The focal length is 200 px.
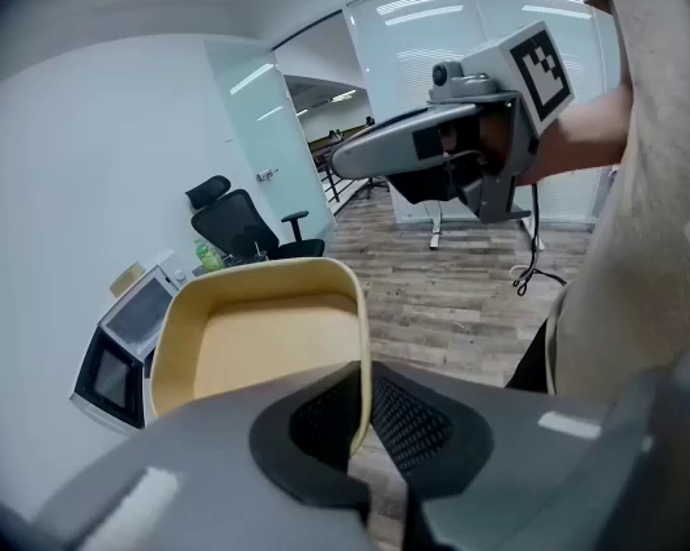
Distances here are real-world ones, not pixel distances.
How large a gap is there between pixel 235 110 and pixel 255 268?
203.8 centimetres

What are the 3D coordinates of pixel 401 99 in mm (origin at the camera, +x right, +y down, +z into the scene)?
(444, -1506, 1282)

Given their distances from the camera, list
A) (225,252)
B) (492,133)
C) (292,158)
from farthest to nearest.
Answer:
(292,158) > (225,252) > (492,133)

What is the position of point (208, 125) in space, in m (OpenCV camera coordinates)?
(-1.105, -1.141, 1.167)

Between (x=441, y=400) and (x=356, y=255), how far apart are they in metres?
1.944

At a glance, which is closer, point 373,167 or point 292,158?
point 373,167

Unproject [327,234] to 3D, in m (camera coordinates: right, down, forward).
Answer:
(-0.232, -0.528, 2.505)

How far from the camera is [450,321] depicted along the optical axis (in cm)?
110.7

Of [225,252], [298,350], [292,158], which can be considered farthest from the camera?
[292,158]

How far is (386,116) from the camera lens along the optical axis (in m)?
1.424

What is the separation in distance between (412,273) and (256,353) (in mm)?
1507

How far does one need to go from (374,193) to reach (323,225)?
135.2 centimetres

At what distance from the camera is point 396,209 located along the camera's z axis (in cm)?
212.0

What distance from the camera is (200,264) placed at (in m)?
1.212

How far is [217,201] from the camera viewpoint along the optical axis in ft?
4.086

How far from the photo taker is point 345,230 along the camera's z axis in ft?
8.122

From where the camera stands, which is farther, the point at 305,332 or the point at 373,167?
the point at 305,332

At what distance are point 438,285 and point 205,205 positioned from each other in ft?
5.729

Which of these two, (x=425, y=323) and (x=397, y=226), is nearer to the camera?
(x=425, y=323)

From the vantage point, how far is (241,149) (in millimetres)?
1440

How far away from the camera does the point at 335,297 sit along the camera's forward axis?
0.159 m

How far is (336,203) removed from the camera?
3.121 metres

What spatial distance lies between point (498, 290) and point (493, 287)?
0.041m
